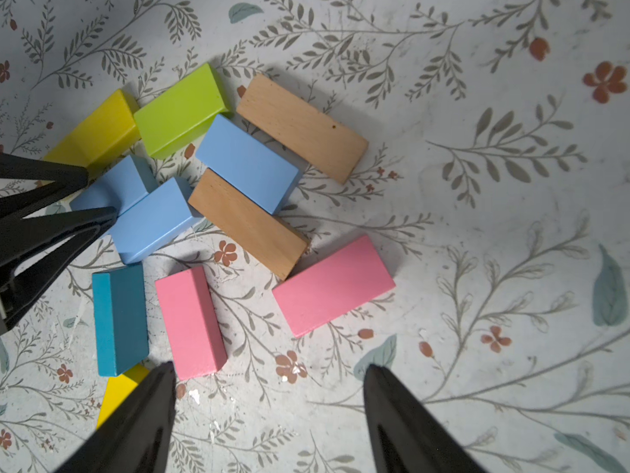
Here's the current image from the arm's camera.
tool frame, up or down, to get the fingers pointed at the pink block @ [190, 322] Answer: Down.
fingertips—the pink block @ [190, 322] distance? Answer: 10.0cm.
